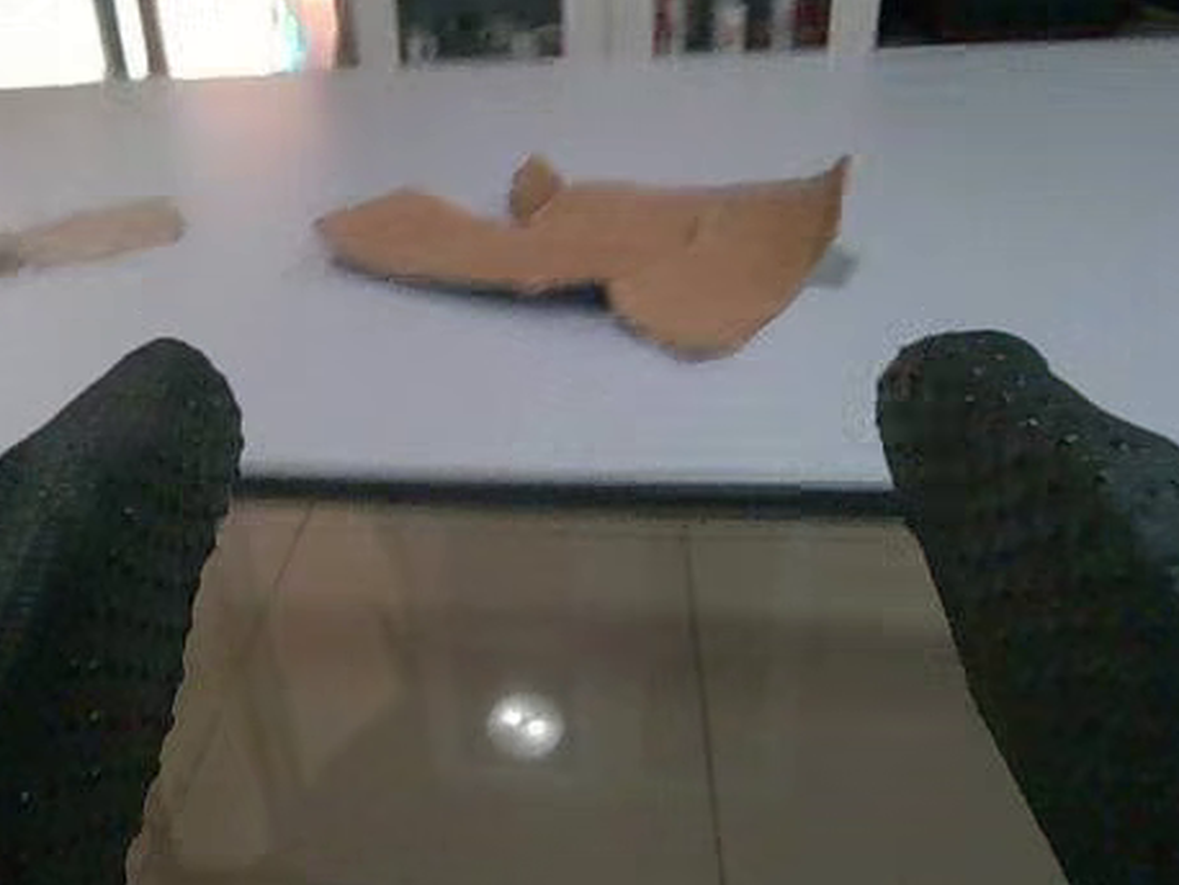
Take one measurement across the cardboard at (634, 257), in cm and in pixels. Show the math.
Real size ≈ 21.9 cm
Edge pixels: (335, 257), (819, 257)
Size in the image = 819 - 335 = 484 px
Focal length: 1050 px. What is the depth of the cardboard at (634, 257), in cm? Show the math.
Depth = focal length × real size / size in the image = 1050 × 21.9 / 484 = 47.5 cm
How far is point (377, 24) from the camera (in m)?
1.337
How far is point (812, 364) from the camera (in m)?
0.375
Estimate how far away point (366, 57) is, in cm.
135.3
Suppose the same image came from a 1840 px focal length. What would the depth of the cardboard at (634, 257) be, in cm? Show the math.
Depth = focal length × real size / size in the image = 1840 × 21.9 / 484 = 83.3 cm
